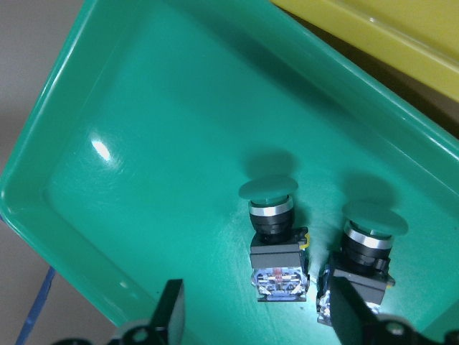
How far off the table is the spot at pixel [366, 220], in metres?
It's 0.034 meters up.
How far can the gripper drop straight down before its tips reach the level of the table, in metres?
The tips are 0.086 meters up.
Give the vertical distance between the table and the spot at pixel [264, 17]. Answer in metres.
Its height is 0.031 meters.
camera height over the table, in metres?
It's 0.234 meters up.
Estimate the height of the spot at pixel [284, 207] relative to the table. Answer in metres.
Its height is 0.029 meters.
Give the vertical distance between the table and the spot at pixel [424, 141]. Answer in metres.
It's 0.027 meters up.
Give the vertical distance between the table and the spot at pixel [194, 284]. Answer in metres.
Its height is 0.000 meters.
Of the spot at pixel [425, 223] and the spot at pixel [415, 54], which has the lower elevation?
The spot at pixel [425, 223] is lower.
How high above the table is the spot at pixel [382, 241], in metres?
It's 0.031 meters up.
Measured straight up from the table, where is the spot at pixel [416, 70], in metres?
Its height is 0.030 meters.
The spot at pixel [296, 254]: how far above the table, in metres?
Its height is 0.031 meters.
